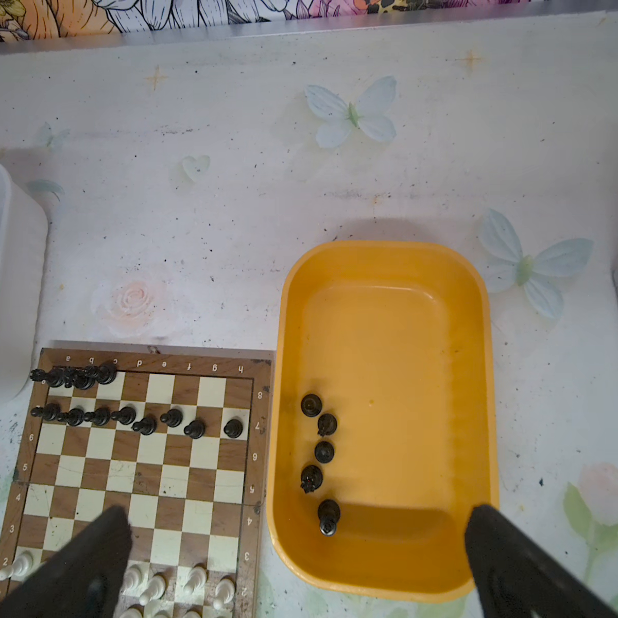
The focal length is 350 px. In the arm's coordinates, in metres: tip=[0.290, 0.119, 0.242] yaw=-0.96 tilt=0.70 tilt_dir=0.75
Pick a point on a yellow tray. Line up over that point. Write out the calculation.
Yellow tray: at (402, 348)
Spot straight below the gripper: (324, 444)
Offset right in the picture ~ 0.076 m
Offset up in the picture ~ 0.080 m
Picture right, in the arm's axes = (cos(yaw), sin(yaw)) = (cos(-0.96), sin(-0.96)) = (0.574, -0.819)
Picture up, in the arm's axes = (-sin(yaw), cos(yaw)) = (0.819, 0.574)
Move = offset right * picture right + offset up * picture up = 0.076 * (0.574, -0.819) + 0.080 * (0.819, 0.574) = (0.109, -0.016) m
Target = tip + move = (0.290, 0.119) + (0.109, -0.016) = (0.399, 0.103) m
Distance to move = sqrt(0.109**2 + (-0.016)**2) = 0.110 m
Lined up already (within 0.02 m)? 0.110 >= 0.02, so no
